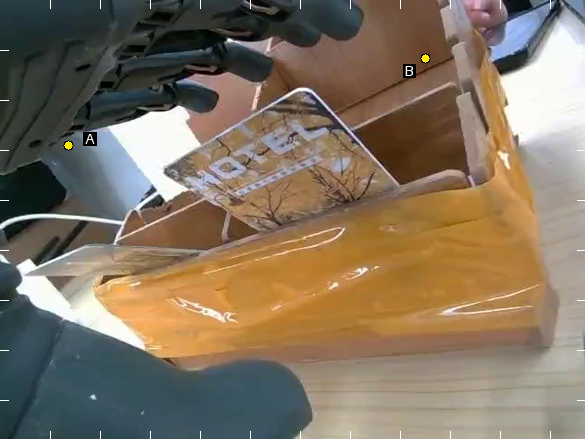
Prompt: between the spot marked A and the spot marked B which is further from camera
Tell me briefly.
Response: The spot marked A is the more distant one.

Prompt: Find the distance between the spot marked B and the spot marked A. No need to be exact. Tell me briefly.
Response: Close to 65 centimetres.

